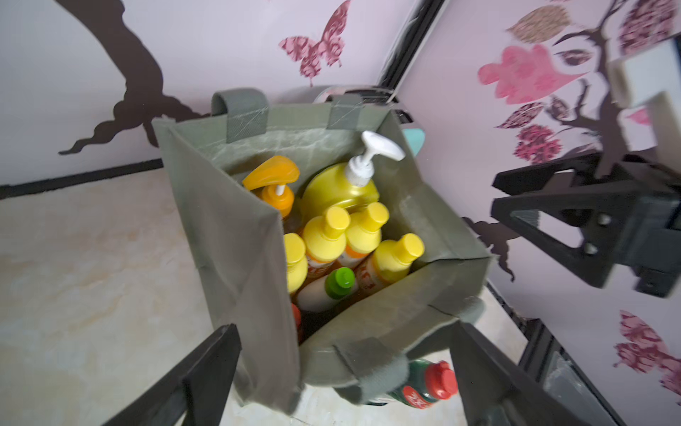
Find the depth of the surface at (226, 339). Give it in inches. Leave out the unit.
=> 3.4
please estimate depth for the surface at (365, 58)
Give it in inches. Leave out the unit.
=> 25.5
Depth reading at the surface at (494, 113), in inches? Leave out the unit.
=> 22.9
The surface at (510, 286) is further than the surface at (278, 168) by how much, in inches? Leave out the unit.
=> 17.3
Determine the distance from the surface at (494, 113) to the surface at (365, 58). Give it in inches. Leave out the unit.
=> 14.1
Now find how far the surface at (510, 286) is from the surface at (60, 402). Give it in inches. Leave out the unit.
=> 35.1
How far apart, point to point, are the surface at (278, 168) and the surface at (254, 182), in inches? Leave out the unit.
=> 1.0
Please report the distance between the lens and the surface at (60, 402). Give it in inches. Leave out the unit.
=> 10.6
